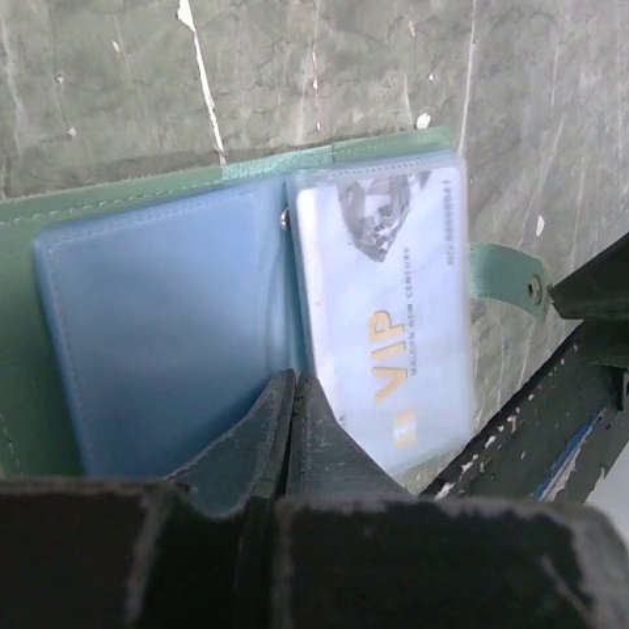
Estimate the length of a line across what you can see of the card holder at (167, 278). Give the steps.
Physical size ≈ 5.8 cm
Edges: (57, 362), (298, 307)
Size in the image = √((298 − 57)² + (362 − 307)²) = 247 px
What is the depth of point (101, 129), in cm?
11.1
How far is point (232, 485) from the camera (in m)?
0.077
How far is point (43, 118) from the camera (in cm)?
10.3
